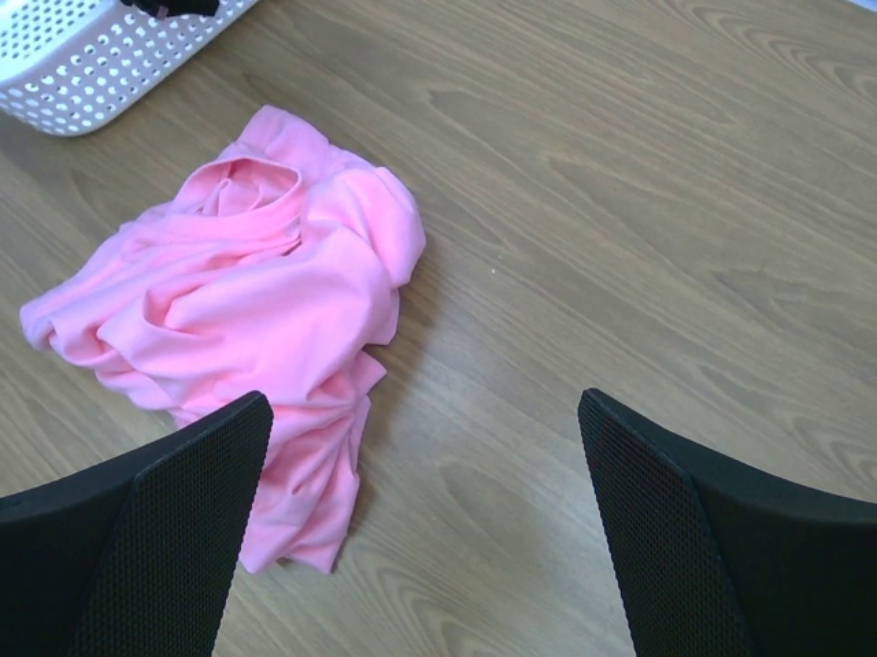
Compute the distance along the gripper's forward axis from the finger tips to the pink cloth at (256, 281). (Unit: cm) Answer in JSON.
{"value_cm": 12.1}
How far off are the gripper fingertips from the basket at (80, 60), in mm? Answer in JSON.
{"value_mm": 392}
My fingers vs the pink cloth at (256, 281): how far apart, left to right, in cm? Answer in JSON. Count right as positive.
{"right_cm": -9.0}
